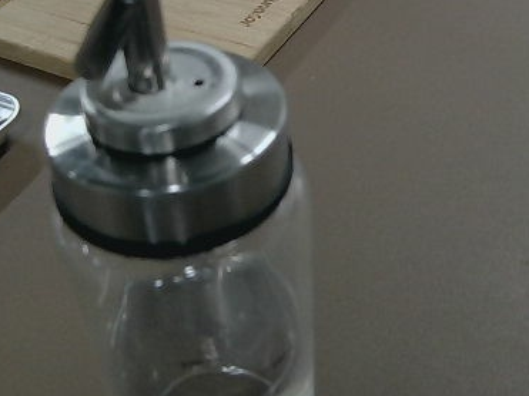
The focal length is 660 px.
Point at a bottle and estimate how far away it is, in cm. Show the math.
Pixel: (183, 220)
Endpoints: (53, 183), (295, 159)
Size in the image = sqrt((295 - 53)**2 + (183 - 159)**2) = 243 px
Physical size ~ 5.8 cm
Distance from the camera = focal length * physical size / size in the image = 660 * 5.8 / 243 = 15.8 cm
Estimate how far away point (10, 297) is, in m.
0.30
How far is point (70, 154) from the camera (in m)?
0.15
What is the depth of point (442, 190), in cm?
33.9
